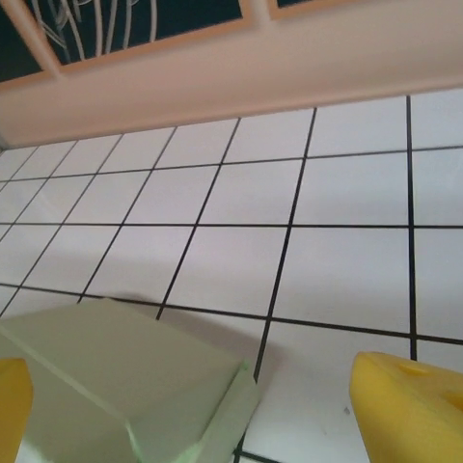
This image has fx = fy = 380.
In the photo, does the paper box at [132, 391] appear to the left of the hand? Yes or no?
yes
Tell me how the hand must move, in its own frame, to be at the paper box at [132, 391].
0.027 metres left, then 0.087 metres down, then 0.071 metres forward
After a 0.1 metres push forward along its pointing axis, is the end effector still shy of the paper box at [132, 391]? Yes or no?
no
